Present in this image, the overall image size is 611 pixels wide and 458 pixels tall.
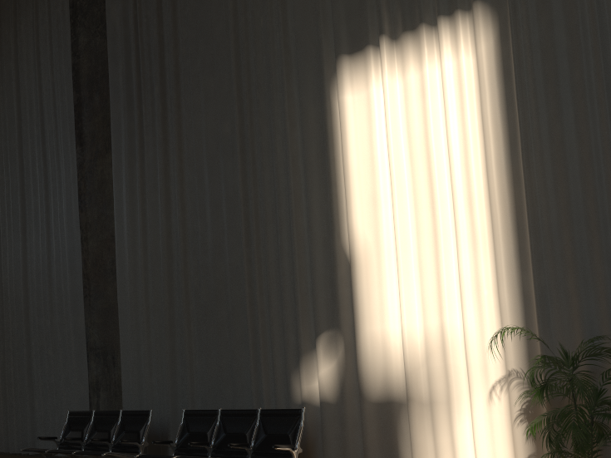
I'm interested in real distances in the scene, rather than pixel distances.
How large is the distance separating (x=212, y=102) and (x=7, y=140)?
17.2 feet

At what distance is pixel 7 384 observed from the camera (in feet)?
39.6

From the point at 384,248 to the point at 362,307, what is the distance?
2.14 ft

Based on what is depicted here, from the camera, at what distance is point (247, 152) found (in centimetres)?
883

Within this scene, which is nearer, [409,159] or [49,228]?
[409,159]

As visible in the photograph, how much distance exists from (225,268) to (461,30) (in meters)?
3.84

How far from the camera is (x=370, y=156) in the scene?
7573 mm

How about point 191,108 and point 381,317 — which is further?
point 191,108

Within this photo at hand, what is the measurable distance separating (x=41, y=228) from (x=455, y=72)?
7.45 metres

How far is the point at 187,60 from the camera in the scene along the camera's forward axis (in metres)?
9.67

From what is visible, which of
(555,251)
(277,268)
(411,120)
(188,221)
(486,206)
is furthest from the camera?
(188,221)

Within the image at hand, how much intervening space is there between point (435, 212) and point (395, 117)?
1085mm

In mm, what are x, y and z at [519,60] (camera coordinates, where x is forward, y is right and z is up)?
(6564, 1880, 1467)

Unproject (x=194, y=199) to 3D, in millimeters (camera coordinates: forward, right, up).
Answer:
(9372, -1411, 359)

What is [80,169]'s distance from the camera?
11.4m

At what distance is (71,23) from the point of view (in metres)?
11.9

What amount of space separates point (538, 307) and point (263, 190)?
3.59 meters

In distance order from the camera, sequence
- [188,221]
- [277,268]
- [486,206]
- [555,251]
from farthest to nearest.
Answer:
[188,221], [277,268], [486,206], [555,251]

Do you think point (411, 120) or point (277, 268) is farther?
point (277, 268)

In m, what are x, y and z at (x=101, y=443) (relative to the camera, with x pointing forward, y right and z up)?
(8.77, -2.50, -2.62)

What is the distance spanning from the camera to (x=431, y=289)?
694cm

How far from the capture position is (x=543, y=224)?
6289 millimetres

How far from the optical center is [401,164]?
288 inches
